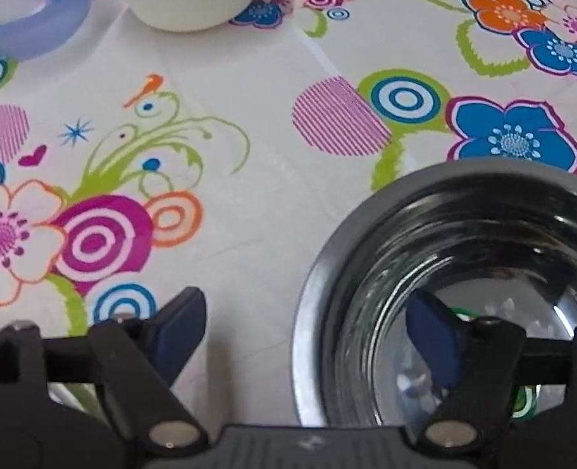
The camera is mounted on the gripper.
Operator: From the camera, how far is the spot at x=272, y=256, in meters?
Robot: 0.199 m
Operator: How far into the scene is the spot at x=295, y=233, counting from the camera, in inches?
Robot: 8.1 in
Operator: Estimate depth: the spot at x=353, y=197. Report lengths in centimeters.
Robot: 21.6 cm
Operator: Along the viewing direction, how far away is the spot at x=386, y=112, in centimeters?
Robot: 24.6 cm
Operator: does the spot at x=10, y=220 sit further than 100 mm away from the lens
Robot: Yep
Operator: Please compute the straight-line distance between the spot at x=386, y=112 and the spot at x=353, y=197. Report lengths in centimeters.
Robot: 6.2 cm
